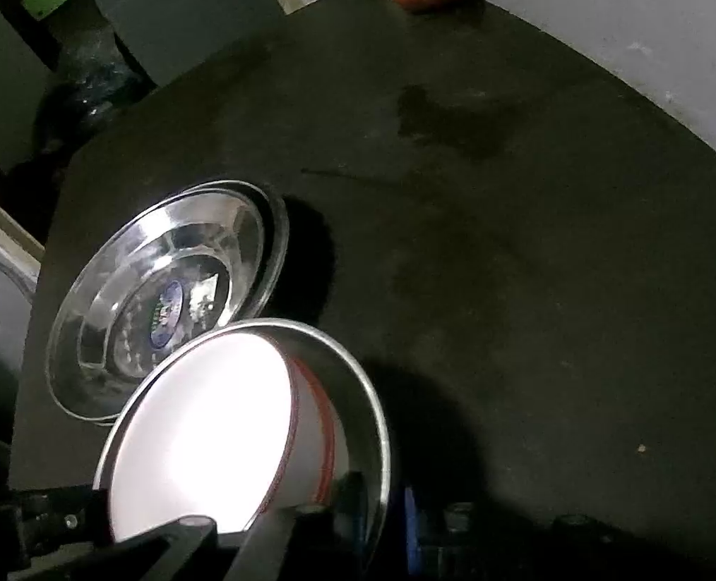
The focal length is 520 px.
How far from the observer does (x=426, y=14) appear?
426 millimetres

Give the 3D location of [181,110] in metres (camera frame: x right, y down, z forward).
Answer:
(-0.184, -0.193, 0.507)

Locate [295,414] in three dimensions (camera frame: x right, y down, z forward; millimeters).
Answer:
(-16, 31, 130)

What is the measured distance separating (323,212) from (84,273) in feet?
0.538

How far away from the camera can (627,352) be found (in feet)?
0.593

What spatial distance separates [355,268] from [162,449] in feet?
0.464

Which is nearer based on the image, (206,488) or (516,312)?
(206,488)

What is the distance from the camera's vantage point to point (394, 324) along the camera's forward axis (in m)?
0.233

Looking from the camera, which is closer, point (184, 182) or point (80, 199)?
point (184, 182)

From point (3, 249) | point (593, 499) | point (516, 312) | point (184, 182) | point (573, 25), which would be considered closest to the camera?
point (593, 499)

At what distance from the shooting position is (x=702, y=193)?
0.683 feet

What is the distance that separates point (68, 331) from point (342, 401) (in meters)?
0.232

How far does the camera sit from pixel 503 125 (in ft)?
0.947

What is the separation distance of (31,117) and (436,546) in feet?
6.974

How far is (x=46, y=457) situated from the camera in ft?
0.928

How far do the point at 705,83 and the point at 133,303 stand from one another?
13.75 inches

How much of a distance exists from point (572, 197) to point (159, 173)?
1.132 ft

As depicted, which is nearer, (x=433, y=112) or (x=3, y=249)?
(x=433, y=112)

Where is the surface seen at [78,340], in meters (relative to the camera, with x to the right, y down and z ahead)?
(-0.174, 0.026, 0.293)

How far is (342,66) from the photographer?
41.5cm

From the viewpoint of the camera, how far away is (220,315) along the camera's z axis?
270 mm

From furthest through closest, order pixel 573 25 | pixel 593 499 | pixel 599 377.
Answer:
1. pixel 573 25
2. pixel 599 377
3. pixel 593 499

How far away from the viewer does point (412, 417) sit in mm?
202
